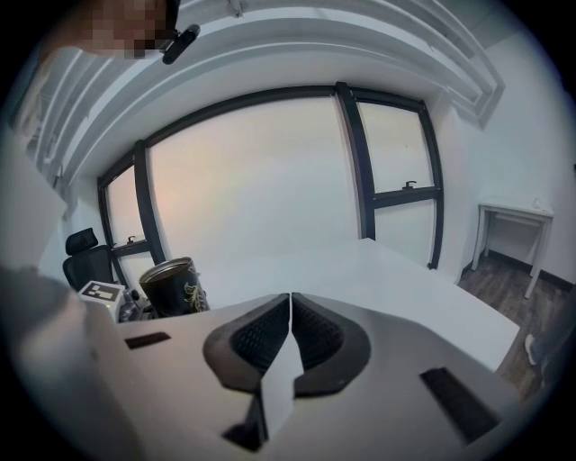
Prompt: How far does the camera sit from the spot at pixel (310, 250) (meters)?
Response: Depth: 0.596 m.

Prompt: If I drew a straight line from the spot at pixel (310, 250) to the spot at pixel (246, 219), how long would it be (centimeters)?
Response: That's roughly 52.3 cm.

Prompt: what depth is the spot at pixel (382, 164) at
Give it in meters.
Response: The spot at pixel (382, 164) sits about 0.846 m away.

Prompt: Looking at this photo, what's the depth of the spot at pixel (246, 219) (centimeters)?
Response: Its depth is about 90.9 cm.

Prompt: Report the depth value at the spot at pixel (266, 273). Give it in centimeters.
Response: The camera is 46.4 cm from the spot at pixel (266, 273).

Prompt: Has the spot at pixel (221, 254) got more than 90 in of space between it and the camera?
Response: No.

